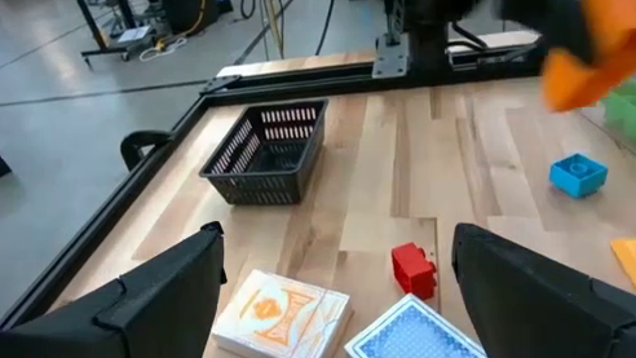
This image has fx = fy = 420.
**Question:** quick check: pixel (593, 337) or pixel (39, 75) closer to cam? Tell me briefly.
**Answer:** In the comparison between pixel (593, 337) and pixel (39, 75), the closer to the camera is pixel (593, 337).

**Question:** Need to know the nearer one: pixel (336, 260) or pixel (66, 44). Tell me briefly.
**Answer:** Of pixel (336, 260) and pixel (66, 44), nearest the camera position is pixel (336, 260).

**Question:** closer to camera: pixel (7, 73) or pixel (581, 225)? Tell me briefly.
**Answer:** Depth-wise, of pixel (7, 73) and pixel (581, 225), the nearer is pixel (581, 225).

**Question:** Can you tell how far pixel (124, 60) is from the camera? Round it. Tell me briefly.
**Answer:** Pixel (124, 60) is at a depth of 14 feet.

